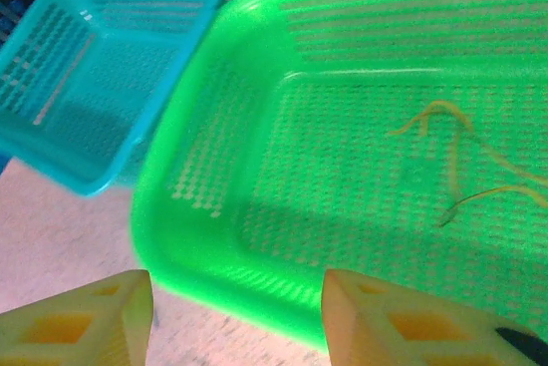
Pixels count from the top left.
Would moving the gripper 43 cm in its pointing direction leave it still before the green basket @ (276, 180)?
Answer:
no
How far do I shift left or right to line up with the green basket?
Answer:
4.0 cm to the right
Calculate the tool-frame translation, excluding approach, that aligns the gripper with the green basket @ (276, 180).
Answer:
4.0 cm to the right; 11.6 cm down
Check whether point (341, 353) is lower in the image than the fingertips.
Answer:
yes
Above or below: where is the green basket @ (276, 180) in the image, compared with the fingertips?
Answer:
above
